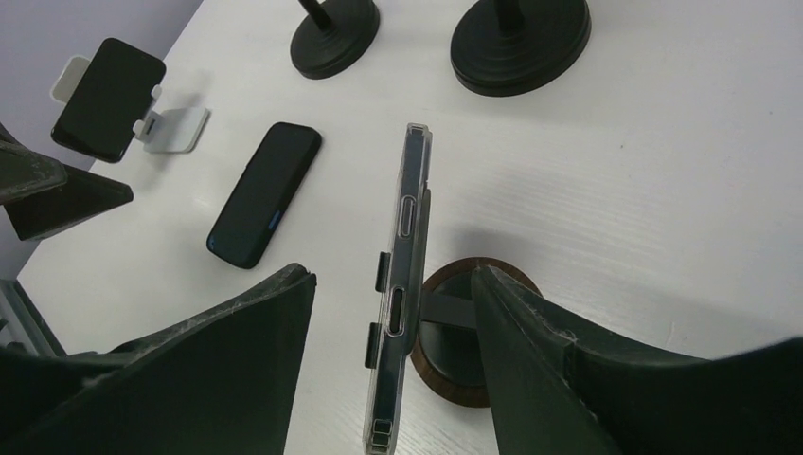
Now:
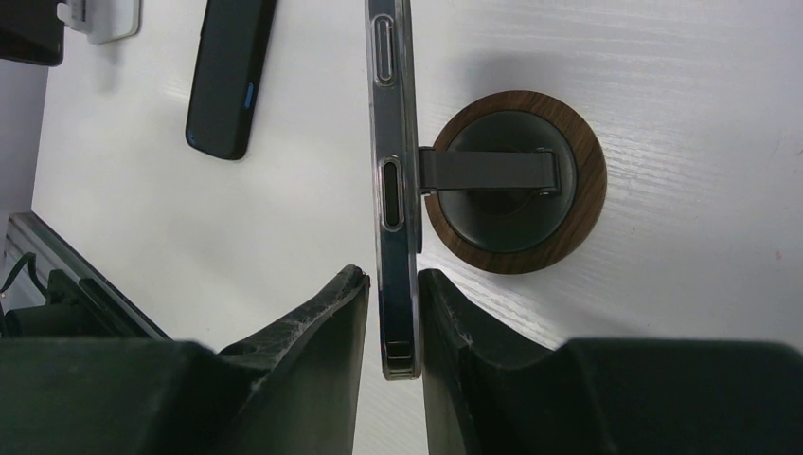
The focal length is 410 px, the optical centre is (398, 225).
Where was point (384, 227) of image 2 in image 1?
[387, 334]
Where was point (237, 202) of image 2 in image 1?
hidden
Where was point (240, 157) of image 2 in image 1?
[250, 267]
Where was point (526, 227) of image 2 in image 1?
hidden
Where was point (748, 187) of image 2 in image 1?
hidden
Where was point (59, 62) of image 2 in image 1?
[117, 161]
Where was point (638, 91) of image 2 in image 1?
[577, 274]
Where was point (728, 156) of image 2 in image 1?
[639, 334]
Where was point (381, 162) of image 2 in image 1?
[392, 288]
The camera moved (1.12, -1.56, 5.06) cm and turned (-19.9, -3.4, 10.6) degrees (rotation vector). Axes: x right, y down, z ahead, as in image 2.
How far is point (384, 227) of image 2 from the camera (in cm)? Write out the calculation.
In image 1: (387, 334)
Lens distortion: small
Corrected for the turn = (387, 334) rotated by (19.9, 3.4, -10.6) degrees = (418, 188)
Shift in y = 188 - 227 = -39 px
Pixels from centre = 188 - 225 = -37 px
Depth = (focal length · move down - pixels from centre · move ahead) / shift = (410 · (-1.56) - (-37) · 5.06) / (-39) = (-639.6 - (-187.22)) / (-39) = -452.38 / (-39) = 11.6 cm
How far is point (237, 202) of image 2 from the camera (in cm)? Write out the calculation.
In image 1: hidden, so can't triangulate
Depth by eye ≈ 33.4 cm
